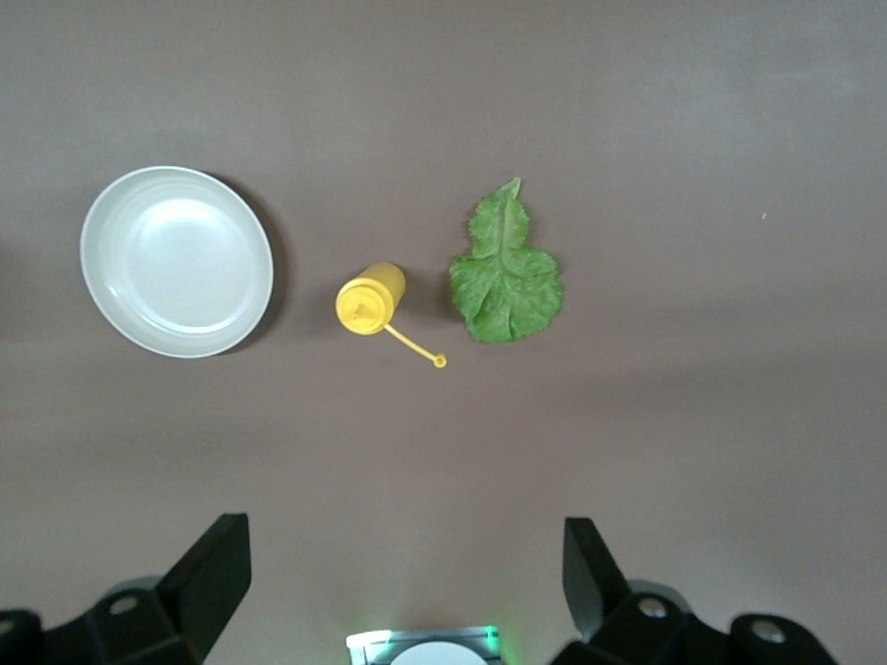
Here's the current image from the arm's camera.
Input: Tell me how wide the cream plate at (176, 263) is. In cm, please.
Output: 19.8 cm
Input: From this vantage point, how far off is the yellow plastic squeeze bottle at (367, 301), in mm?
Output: 428 mm
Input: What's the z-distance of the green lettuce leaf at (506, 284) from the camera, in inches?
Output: 22.2 in
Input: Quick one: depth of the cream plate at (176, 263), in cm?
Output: 56.8 cm
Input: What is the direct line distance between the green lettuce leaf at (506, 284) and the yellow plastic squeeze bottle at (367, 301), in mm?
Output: 186 mm
